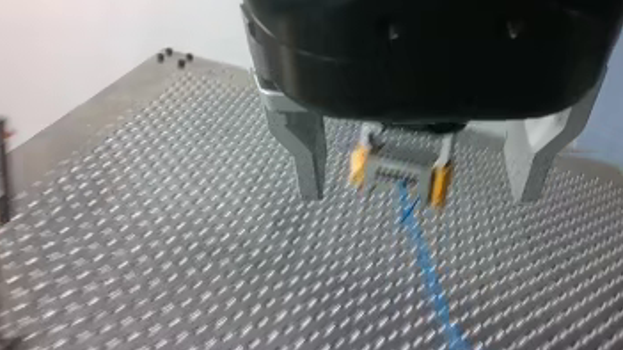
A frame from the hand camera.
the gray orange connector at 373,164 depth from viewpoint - 35 cm
